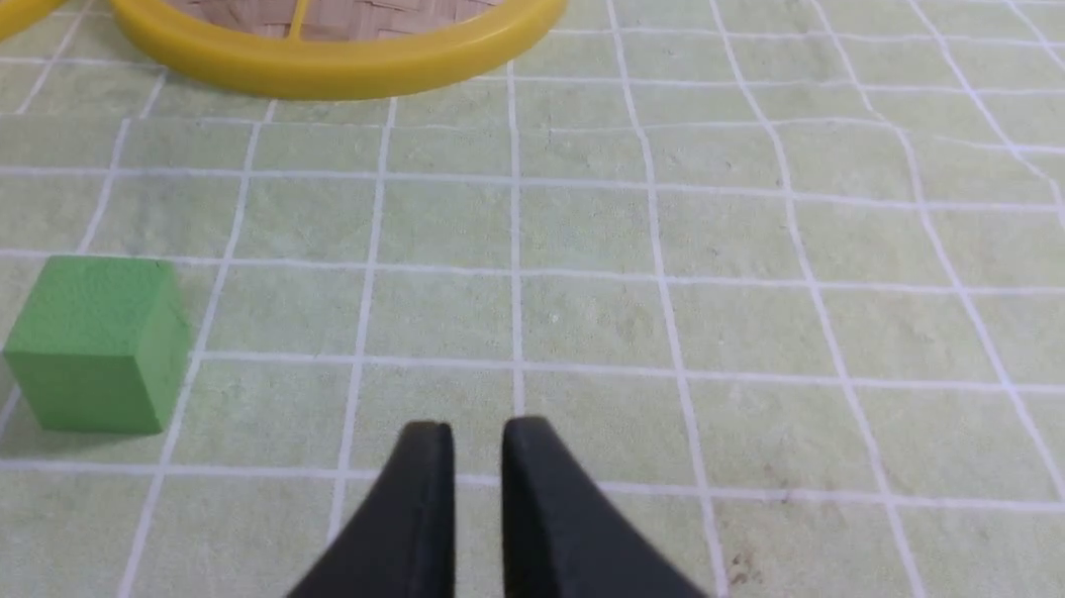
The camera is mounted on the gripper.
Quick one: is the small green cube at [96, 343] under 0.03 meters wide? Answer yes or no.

no

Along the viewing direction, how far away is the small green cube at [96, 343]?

about 23.4 centimeters

